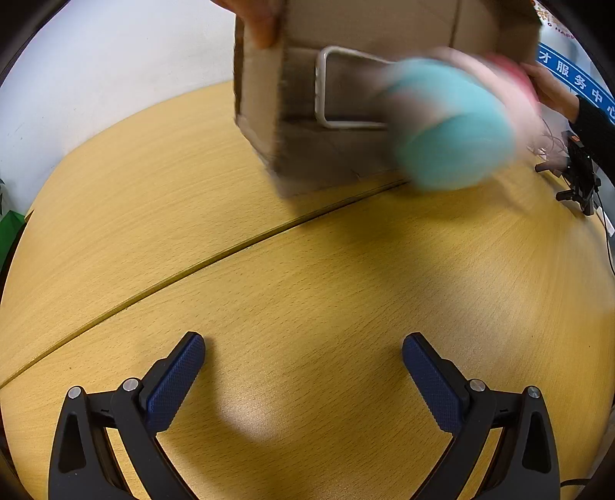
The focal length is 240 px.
Which is closest to the camera between point [248, 260] and point [226, 374]?
Answer:
point [226, 374]
Say the depth of point [386, 435]. (in inches) A rough figure will do. Leave out the unit.
Answer:
3
depth check: point [138, 170] vs point [506, 294], which is farther
Answer:
point [138, 170]
Please report the distance between the lens and point [354, 416]. (in inches) A rough figure will do. Leave out the unit.
Answer:
4
